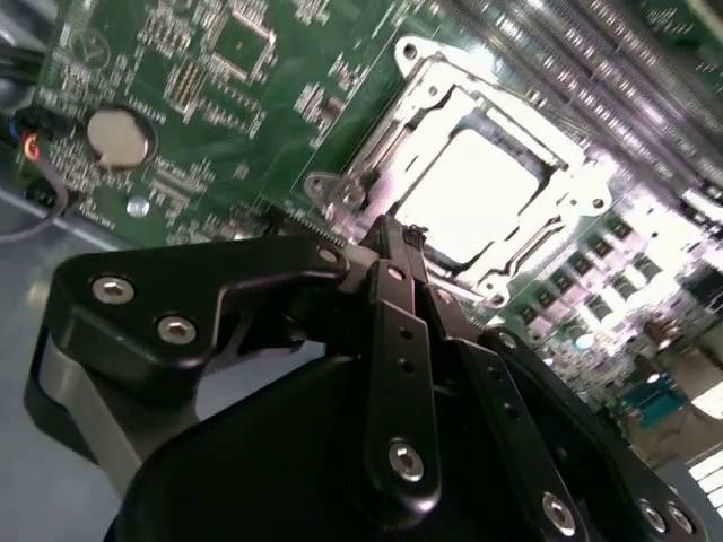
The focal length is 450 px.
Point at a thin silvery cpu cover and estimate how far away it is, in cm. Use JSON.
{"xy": [531, 133], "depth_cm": 15.6}
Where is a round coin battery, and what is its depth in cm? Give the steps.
Location: (120, 133)
Edge pixels: (93, 149), (147, 123)
Apparent size = sqrt((147 - 93)^2 + (149 - 123)^2) = 60 px
True size: about 2.1 cm
Distance from the camera = focal length * true size / apparent size = 450 * 2.1 / 60 = 15.8 cm
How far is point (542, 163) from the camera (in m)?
0.16
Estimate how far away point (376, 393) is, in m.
0.07
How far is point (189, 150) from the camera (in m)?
0.16
